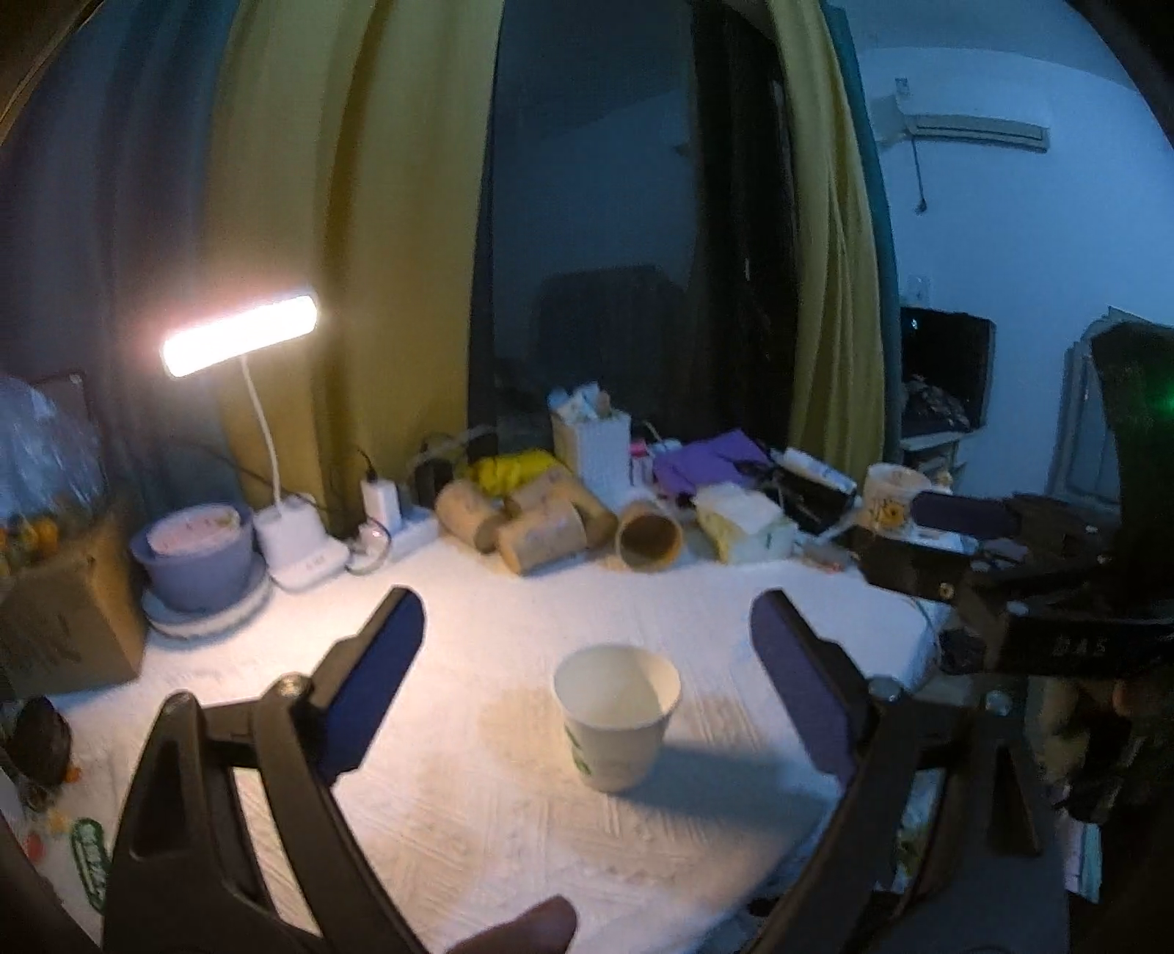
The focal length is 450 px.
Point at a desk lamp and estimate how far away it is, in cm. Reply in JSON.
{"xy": [299, 551], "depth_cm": 46.0}
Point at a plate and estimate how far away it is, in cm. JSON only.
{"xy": [254, 601], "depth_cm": 36.9}
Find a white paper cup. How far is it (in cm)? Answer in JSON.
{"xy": [617, 697], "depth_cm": 26.3}
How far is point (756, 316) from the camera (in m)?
1.111
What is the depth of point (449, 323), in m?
0.561
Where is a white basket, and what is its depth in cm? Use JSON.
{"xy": [596, 448], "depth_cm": 67.4}
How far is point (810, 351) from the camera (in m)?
1.064
